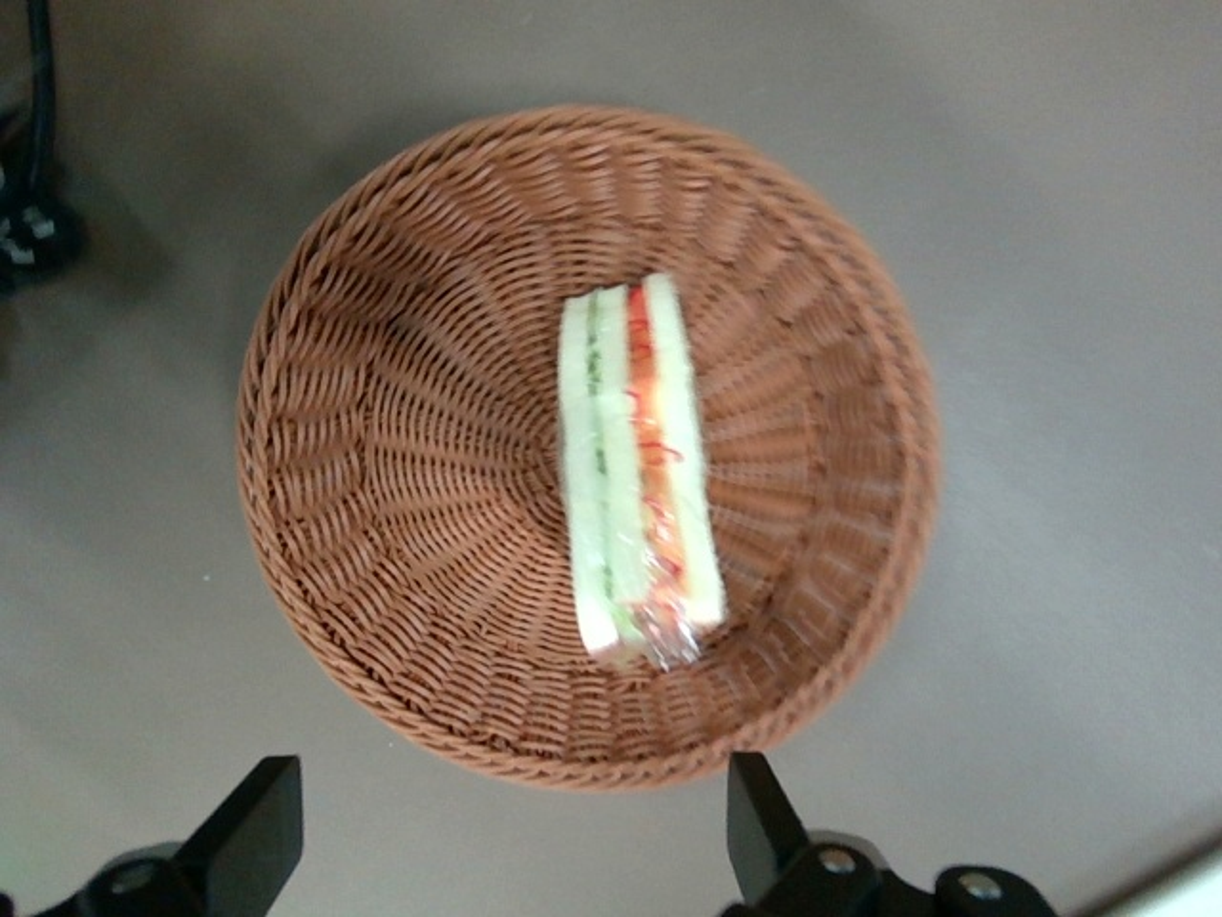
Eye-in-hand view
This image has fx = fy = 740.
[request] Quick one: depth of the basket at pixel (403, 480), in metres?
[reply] 0.354 m
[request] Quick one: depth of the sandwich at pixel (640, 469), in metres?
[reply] 0.260 m
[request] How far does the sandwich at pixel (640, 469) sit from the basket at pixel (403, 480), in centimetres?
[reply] 14.5 cm
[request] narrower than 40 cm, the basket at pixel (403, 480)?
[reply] yep
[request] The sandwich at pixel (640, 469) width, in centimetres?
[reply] 5.0 cm
